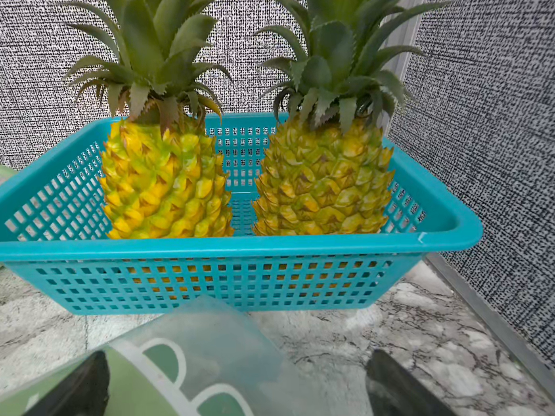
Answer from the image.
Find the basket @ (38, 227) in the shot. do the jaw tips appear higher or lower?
The jaw tips are lower in the shot.
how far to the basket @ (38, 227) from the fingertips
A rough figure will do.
The gap between the jaw tips and the basket @ (38, 227) is about 23 cm.
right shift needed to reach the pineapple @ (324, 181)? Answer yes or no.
yes
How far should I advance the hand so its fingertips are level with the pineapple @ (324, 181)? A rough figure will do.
For the fingertips to be even with the pineapple @ (324, 181), the arm must advance 11 cm.
